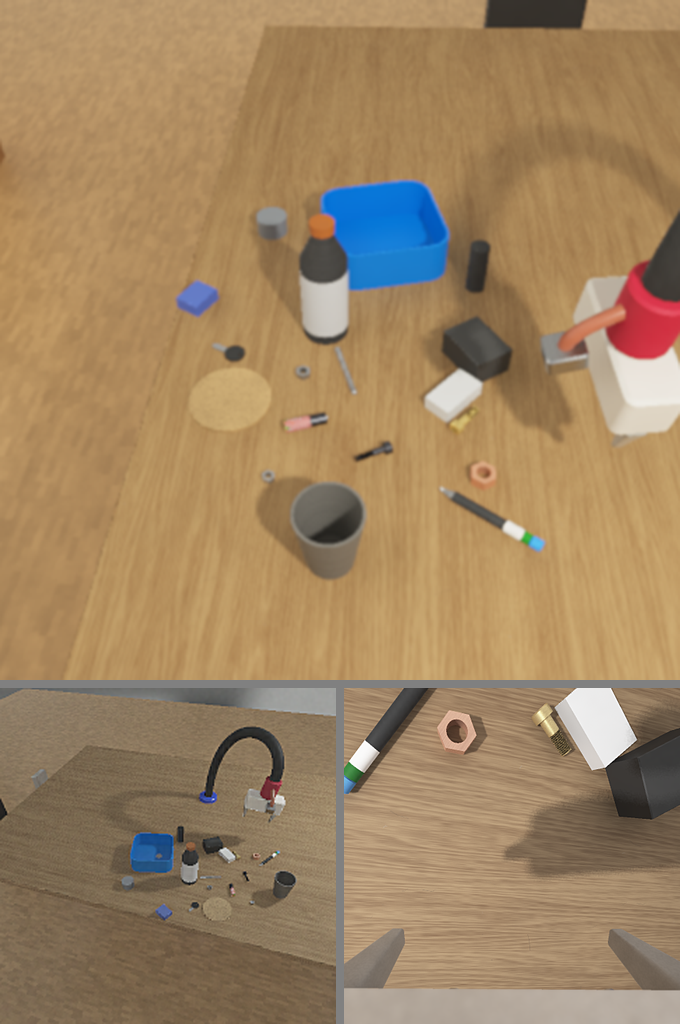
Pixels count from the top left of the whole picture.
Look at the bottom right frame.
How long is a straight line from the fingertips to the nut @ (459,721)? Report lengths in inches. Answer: about 6.2 in
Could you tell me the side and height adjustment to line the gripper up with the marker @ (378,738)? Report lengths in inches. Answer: 3.4 in left; 4.2 in up
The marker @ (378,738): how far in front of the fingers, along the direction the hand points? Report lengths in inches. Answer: about 3.2 in
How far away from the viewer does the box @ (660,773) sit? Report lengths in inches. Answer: about 6.9 in
